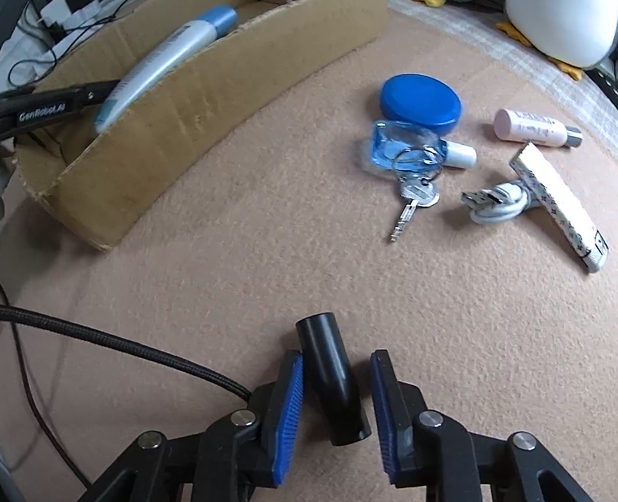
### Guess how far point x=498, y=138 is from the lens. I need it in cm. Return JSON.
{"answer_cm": 16.0}

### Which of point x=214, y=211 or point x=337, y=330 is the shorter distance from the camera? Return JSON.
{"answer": "point x=337, y=330"}

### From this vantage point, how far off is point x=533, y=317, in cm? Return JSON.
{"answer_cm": 12.0}

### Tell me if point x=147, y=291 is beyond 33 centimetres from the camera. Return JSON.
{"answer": false}

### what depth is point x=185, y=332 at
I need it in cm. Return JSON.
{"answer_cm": 13.4}

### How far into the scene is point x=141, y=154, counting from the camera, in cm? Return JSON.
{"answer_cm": 12.6}

